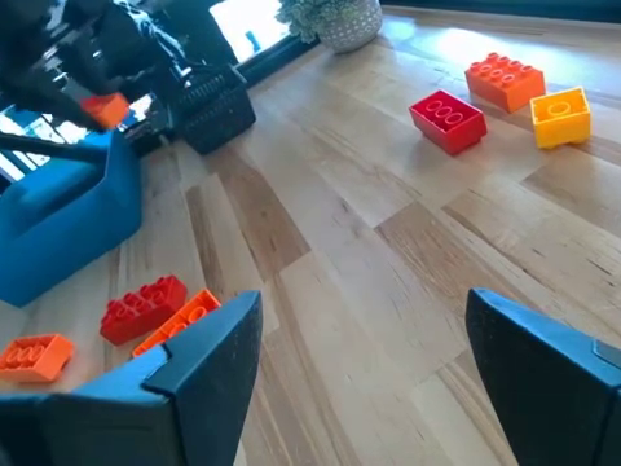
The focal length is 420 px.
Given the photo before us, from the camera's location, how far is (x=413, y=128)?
369mm

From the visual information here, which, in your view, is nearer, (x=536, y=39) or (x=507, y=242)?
(x=507, y=242)

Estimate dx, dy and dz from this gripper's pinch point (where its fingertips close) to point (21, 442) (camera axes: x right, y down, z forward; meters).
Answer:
(-0.040, -0.001, -0.072)

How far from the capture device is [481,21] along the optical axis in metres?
0.46

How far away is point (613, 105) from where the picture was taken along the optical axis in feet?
0.91

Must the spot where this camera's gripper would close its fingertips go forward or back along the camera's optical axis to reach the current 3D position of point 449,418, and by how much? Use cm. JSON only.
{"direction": "forward", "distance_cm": 7.8}

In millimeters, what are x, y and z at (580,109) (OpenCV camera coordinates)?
(172, -79, 258)

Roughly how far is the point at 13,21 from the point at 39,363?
0.948 feet

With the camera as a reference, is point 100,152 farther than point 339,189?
Yes

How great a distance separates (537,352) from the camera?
0.241ft

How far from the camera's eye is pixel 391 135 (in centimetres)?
37.9

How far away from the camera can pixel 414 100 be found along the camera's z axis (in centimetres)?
40.5

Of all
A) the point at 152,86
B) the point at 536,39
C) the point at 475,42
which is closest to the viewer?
the point at 536,39

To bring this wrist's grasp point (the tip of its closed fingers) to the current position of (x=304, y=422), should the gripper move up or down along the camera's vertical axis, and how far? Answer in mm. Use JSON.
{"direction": "down", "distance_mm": 80}

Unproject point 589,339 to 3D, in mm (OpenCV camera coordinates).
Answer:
(50, 19, 73)

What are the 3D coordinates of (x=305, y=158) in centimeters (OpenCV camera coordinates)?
(-0.4, -7.4, 41.9)

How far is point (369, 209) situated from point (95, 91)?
30.4 centimetres

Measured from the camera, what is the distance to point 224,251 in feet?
1.20

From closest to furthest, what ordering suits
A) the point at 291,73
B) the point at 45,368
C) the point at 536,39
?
the point at 45,368 < the point at 536,39 < the point at 291,73

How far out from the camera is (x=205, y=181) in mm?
490

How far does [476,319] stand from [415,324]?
136mm

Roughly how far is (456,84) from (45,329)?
17.99 inches

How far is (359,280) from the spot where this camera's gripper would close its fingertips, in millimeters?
163

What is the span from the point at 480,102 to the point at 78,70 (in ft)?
1.23

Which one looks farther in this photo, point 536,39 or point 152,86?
point 152,86

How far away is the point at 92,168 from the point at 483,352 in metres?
0.68

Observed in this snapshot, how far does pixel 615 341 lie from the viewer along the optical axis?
0.18m
